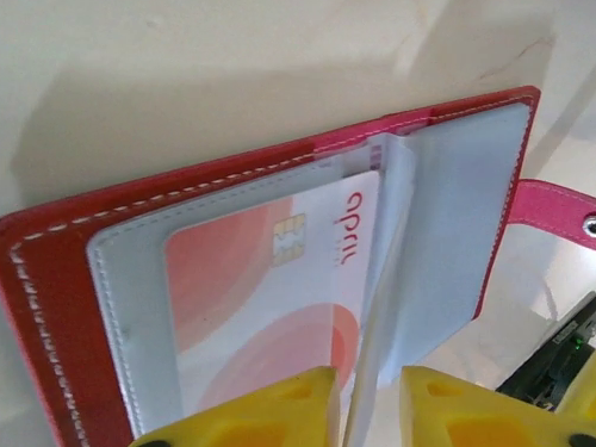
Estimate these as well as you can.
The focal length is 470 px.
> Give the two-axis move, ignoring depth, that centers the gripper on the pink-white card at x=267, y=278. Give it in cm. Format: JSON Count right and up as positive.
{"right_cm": -2.2, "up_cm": 1.5}
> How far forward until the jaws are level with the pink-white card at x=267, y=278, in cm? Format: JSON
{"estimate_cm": 1.7}
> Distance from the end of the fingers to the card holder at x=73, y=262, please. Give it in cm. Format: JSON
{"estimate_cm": 5.8}
